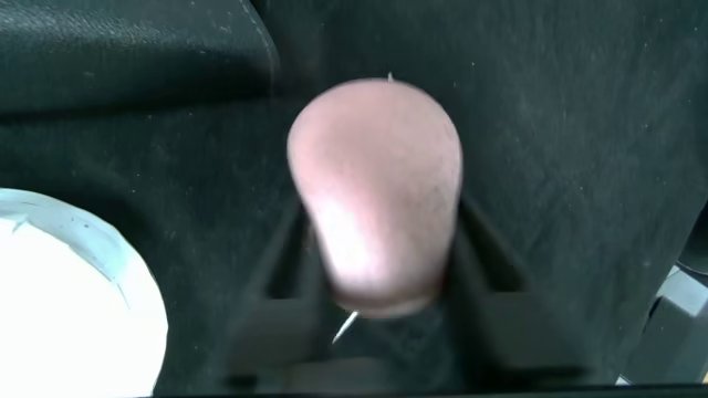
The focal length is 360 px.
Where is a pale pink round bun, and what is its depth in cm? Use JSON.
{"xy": [374, 150], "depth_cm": 8.6}
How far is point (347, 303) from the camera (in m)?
0.087
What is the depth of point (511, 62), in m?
0.184
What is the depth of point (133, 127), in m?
0.123
